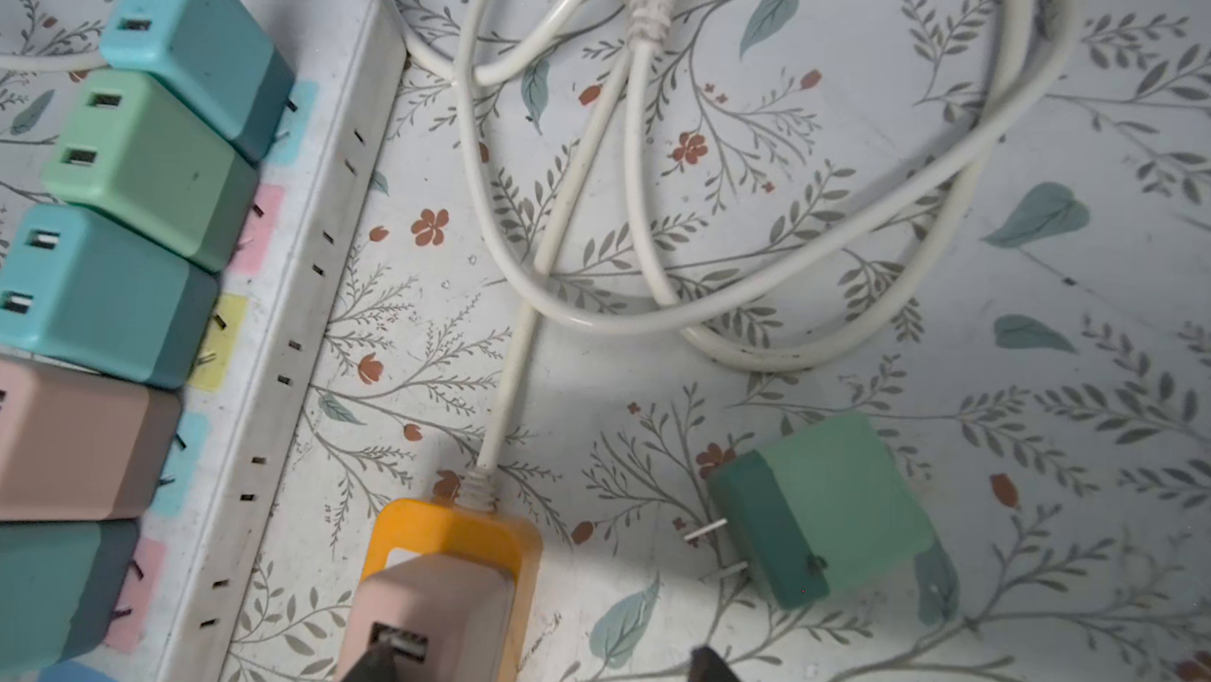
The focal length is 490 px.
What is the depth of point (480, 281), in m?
0.198
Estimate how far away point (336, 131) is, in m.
0.188
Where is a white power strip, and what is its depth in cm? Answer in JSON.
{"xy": [330, 25], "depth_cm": 19.5}
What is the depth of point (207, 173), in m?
0.165
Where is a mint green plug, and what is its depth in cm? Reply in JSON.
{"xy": [142, 164], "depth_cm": 14.6}
